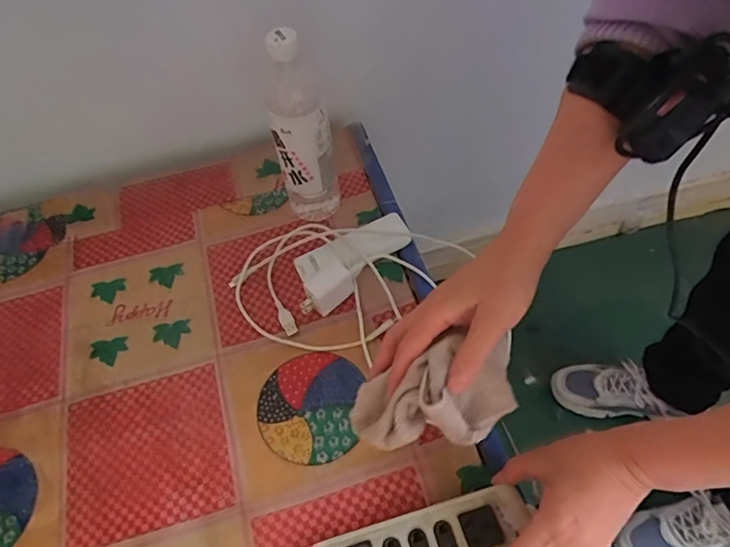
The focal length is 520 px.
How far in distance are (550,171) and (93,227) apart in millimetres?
556

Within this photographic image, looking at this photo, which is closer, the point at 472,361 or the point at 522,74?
the point at 472,361

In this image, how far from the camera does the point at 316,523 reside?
1.456 feet

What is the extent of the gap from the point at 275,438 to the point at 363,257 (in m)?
0.21

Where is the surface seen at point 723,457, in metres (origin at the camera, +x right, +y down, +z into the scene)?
(0.226, 0.116, 0.330)

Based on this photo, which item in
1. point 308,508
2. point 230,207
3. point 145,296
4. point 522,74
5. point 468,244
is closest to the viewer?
point 308,508

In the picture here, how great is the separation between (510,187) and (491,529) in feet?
2.40

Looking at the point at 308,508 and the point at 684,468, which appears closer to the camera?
the point at 684,468

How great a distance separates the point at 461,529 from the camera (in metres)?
0.41

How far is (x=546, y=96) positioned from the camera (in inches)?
36.75

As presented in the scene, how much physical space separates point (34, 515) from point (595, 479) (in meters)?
0.48

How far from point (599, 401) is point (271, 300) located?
2.233ft

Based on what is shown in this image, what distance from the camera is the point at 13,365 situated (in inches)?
21.60

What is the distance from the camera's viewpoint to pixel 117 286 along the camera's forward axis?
59.7cm

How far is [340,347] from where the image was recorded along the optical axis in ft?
1.77

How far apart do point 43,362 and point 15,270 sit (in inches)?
5.76

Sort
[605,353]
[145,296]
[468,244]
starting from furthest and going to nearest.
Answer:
1. [605,353]
2. [468,244]
3. [145,296]

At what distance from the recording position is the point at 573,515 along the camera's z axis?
0.36 m

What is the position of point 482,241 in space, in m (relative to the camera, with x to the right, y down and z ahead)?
(0.236, -0.063, 1.047)

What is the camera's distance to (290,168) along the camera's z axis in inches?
22.33

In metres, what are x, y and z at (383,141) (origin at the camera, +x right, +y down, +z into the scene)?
(0.028, -0.206, 0.809)

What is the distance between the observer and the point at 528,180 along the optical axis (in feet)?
1.23
